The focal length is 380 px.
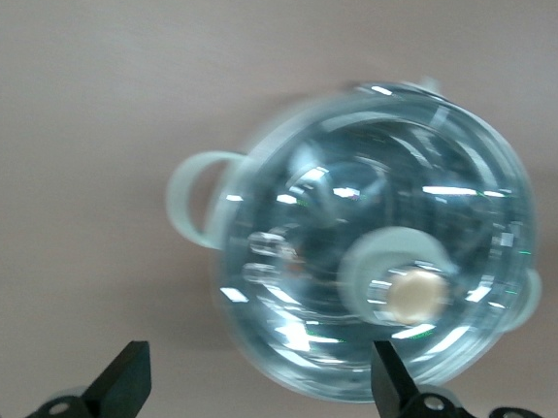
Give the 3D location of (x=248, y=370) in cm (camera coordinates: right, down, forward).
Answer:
(-3.5, 19.1, 44.2)

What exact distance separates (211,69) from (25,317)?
1.057 feet

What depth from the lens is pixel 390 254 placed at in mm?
226

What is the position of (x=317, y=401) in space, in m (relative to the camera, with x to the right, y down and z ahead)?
(0.048, 0.237, 0.463)

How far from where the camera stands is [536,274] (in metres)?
0.452

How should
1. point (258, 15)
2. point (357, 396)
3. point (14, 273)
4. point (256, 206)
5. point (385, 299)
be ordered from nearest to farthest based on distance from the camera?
point (385, 299), point (256, 206), point (357, 396), point (258, 15), point (14, 273)

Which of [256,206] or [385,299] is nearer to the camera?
[385,299]

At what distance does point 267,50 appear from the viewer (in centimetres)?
36.1

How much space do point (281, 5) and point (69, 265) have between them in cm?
33.6

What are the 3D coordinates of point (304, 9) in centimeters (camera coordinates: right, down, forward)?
(2.4, -19.1, 35.6)

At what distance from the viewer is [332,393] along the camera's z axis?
300 mm

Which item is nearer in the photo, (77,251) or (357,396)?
(357,396)

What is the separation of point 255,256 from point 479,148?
19.4cm

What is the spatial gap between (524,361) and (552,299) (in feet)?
0.298

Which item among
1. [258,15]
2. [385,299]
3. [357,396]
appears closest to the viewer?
[385,299]

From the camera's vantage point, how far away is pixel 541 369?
489 mm

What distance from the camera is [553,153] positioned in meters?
0.416

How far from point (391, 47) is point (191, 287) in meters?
0.325

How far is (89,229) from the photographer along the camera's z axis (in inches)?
15.10

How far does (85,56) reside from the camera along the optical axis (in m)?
0.346

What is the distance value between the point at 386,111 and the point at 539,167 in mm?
259

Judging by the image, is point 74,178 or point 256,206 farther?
point 74,178

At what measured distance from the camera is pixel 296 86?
0.372 m
